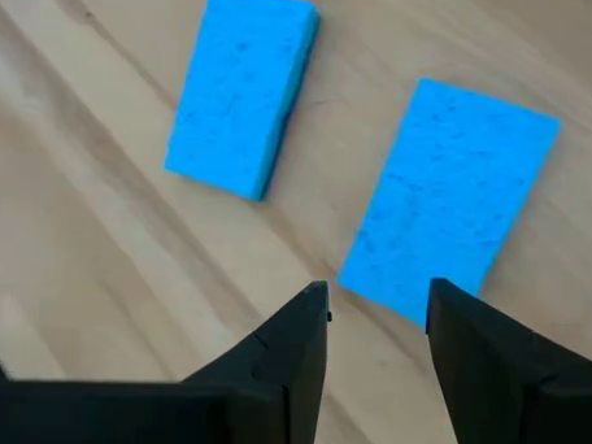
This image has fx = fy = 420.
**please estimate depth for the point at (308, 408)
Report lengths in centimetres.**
About 7.5 centimetres.

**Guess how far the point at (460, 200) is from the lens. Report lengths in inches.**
6.7 inches.

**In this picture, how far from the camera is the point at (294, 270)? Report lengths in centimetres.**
22.1 centimetres, roughly.

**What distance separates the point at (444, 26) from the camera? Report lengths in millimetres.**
It's 191 millimetres away.

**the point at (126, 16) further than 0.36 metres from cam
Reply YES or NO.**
NO.

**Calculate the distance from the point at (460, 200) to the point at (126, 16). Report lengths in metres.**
Close to 0.235 metres.

